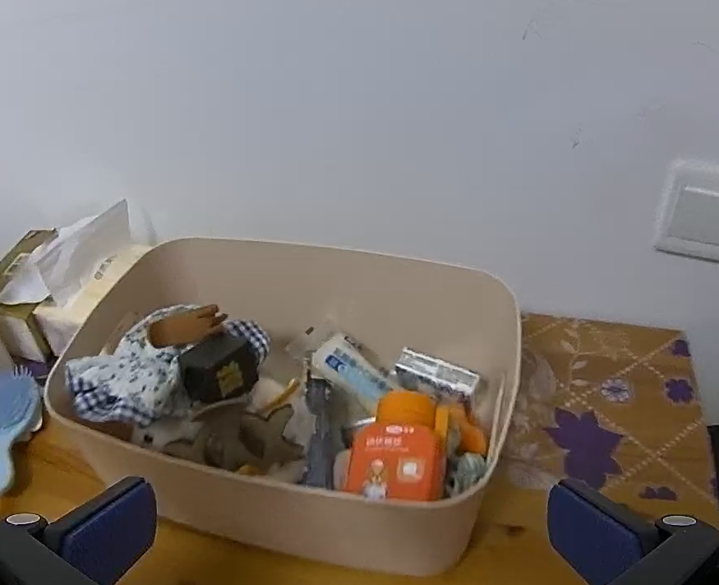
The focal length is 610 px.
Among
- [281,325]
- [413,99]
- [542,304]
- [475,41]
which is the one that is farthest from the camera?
[542,304]

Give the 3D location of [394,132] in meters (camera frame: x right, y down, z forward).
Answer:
(0.028, -0.130, 0.486)

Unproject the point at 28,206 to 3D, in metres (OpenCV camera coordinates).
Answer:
(-0.368, -0.102, 0.608)

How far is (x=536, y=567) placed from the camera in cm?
37.4

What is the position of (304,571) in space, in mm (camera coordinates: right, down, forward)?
(-38, 187, 381)

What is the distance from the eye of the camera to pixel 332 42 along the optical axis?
44.6cm

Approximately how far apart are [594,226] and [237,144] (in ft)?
1.041

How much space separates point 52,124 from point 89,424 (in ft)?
1.045

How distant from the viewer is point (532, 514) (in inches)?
15.99

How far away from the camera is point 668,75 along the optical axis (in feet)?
1.321

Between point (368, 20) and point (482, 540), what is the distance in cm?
38.5

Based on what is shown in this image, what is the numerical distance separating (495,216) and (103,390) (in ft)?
1.125

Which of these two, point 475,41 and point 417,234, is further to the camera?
point 417,234

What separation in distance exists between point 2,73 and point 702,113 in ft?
2.068

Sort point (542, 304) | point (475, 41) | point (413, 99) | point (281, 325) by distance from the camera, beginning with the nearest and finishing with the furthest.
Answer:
1. point (475, 41)
2. point (413, 99)
3. point (281, 325)
4. point (542, 304)

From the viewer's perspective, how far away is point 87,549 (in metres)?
0.092

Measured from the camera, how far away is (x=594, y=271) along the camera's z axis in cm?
52.8

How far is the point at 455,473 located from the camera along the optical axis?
36.7 centimetres

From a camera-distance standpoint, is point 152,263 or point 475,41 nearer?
point 475,41

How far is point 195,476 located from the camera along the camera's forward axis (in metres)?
0.321

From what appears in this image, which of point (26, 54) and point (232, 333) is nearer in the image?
point (232, 333)

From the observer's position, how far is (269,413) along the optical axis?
382 mm

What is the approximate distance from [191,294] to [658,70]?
0.420 m
